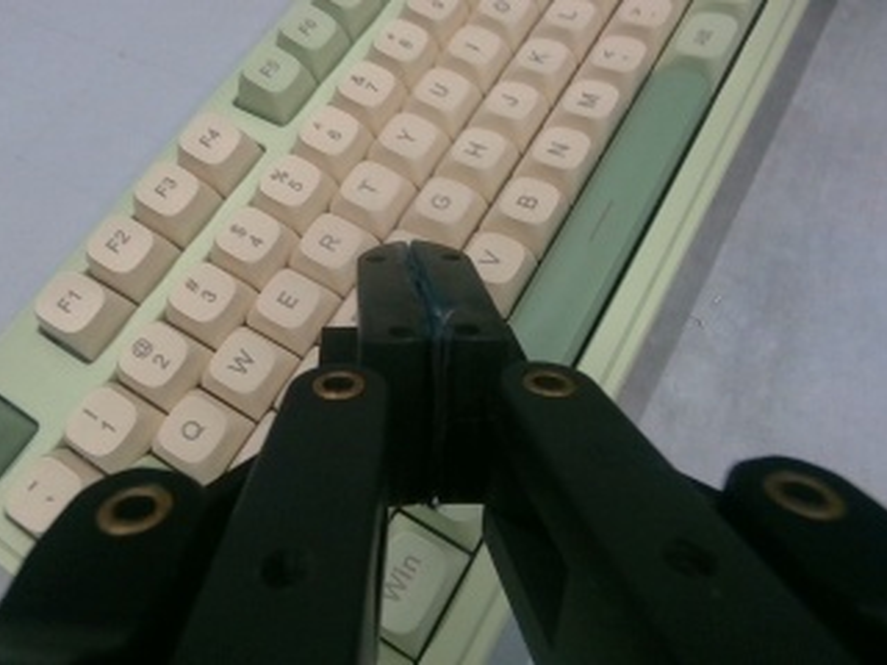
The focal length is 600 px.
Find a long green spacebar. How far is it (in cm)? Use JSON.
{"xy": [591, 250], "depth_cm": 14.4}
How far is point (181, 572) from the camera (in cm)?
5.6
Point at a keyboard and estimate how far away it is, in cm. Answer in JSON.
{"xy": [514, 131], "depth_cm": 16.3}
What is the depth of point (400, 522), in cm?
12.6
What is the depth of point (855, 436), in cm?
14.4
